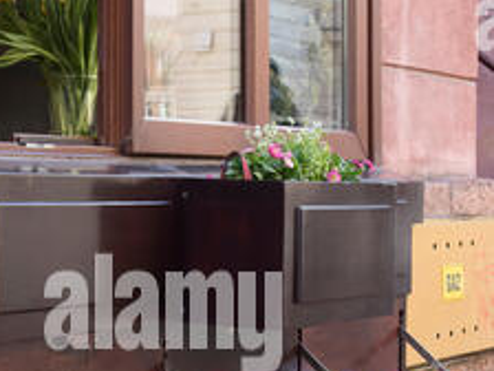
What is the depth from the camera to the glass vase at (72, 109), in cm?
464.1
